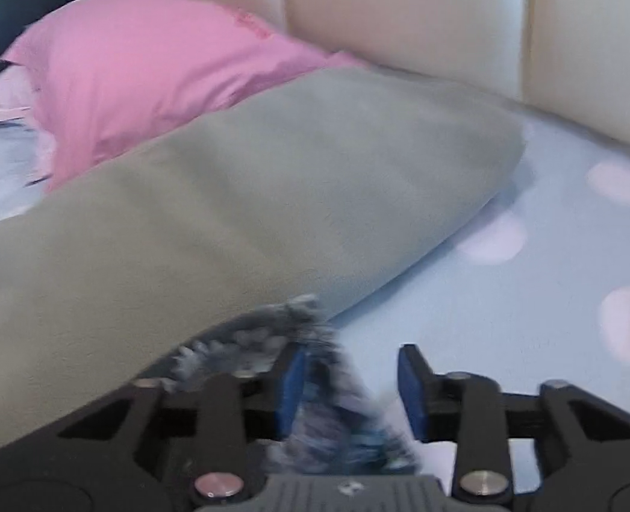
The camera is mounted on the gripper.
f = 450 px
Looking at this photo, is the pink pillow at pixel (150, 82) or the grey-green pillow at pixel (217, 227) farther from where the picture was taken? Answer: The pink pillow.
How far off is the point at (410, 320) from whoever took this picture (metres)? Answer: 0.284 m.
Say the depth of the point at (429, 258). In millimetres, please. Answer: 323 mm.
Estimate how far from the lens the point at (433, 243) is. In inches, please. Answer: 12.0 in.
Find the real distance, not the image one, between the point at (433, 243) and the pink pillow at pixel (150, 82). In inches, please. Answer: 15.2 in.
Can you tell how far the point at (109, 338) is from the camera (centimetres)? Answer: 23.2 cm.
